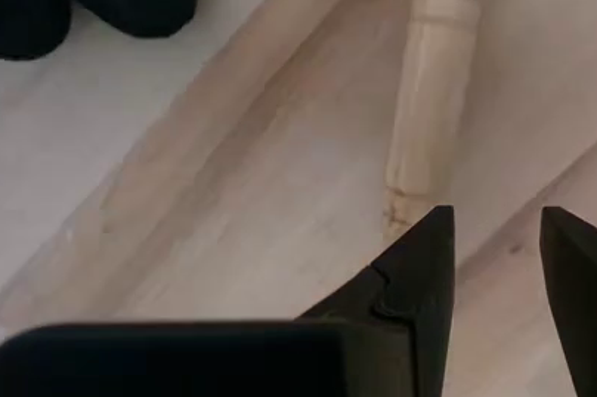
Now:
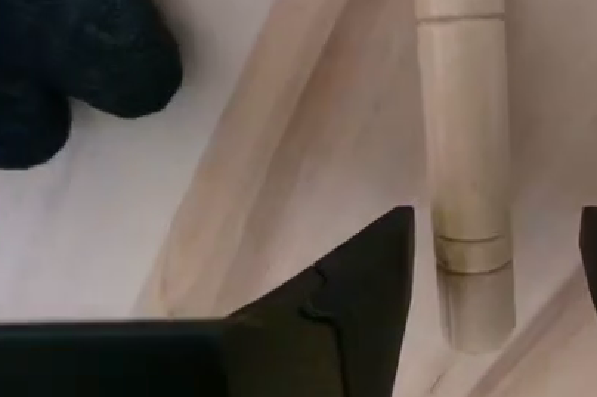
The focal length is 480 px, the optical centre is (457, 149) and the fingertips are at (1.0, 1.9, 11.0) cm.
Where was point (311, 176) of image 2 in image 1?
[281, 125]
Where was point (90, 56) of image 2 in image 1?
out of view
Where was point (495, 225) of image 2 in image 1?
[436, 188]
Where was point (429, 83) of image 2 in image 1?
[410, 68]
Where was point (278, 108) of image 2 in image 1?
[267, 62]
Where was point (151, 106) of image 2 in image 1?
[163, 32]
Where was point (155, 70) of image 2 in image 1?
[175, 2]
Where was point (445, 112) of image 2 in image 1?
[418, 92]
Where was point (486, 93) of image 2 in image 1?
[453, 84]
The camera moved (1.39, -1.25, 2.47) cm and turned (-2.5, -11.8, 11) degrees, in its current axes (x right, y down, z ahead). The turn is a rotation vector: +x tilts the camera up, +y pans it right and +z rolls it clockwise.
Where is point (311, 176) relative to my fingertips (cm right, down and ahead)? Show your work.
Match in image 1: (281, 125)
Lens distortion: small
Without the rotation = (281, 125) rotated by (2.5, 11.8, -11) degrees = (383, 129)
Parallax in x = 383 - 311 = 72 px
Pixels from centre = 383 - 457 = -74 px
Depth = (focal length * move right - pixels from centre * move ahead) / parallax = (480 * 1.39 - (-74) * 2.47) / 72 = (667.2 - (-182.78)) / 72 = 849.98 / 72 = 11.8 cm
Right of the camera = (x - centre x) * depth / focal length = (311 - 457) * 11.8 / 480 = -3.6 cm
Down from the camera = (y - centre y) * depth / focal length = (176 - 149) * 11.8 / 480 = 0.7 cm
From the fingertips = (right, down, depth) - fingertips = (-3.6, 0.7, 11.8) - (1.0, 1.9, 11.0) = (-4.6, -1.2, 0.8) cm
Between the fingers? maybe
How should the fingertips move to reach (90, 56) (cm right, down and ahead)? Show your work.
Match in image 1: out of view, so can't triangulate
Depth ≈ 9.5 cm
Right of the camera = (x - centre x) * depth / focal length = (90 - 457) * 9.5 / 480 = -7.3 cm
Down from the camera = (y - centre y) * depth / focal length = (56 - 149) * 9.5 / 480 = -1.8 cm
From the fingertips = (right, down, depth) - fingertips = (-7.3, -1.8, 9.5) - (1.0, 1.9, 11.0) = (-8.3, -3.7, -1.5) cm
Between the fingers? no
